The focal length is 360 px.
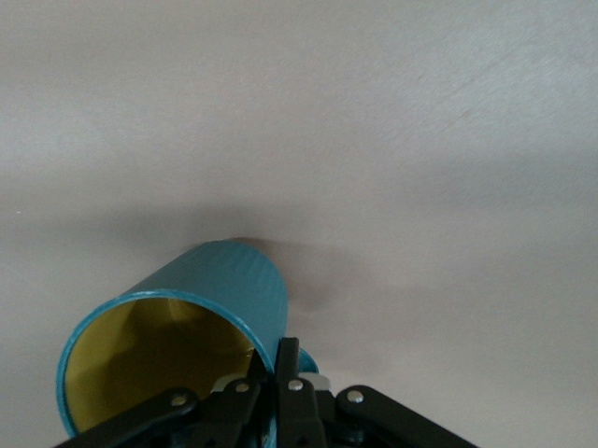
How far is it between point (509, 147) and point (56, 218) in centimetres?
28.2

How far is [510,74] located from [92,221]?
26.4 centimetres

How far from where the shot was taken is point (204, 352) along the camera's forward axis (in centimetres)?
22.0

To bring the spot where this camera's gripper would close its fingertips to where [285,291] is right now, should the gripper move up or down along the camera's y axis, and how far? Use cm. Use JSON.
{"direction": "up", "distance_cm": 2.0}

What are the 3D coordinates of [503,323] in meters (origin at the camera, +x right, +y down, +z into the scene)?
(0.126, 0.061, 0.224)

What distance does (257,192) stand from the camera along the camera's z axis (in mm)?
217

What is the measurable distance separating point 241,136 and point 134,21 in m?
0.09

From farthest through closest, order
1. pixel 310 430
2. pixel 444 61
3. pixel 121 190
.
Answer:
pixel 121 190, pixel 444 61, pixel 310 430

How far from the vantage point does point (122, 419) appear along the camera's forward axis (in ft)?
0.33

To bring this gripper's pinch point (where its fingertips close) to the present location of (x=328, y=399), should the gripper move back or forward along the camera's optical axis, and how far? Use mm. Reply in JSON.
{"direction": "back", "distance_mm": 46}

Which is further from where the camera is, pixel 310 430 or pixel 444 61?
pixel 444 61

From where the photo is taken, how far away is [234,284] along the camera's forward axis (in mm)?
154

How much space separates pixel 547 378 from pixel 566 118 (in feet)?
0.53

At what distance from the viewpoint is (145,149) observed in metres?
0.22

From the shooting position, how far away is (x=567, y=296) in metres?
0.22

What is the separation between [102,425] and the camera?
9.8cm

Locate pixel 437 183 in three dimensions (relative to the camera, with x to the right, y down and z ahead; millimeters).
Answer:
(80, -25, 212)

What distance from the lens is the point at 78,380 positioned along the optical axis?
5.57 inches

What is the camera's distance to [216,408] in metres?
0.11

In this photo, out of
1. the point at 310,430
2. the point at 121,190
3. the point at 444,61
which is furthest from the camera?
the point at 121,190

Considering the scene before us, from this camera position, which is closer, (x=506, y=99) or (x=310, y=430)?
(x=310, y=430)

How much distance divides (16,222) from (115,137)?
9.2 centimetres

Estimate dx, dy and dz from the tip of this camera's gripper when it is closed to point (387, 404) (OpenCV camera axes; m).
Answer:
(0.036, -0.007, -0.059)

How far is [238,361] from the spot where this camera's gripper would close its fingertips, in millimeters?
65

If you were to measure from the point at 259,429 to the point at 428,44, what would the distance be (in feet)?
0.67

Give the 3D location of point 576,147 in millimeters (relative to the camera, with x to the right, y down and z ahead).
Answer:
(156, -45, 204)
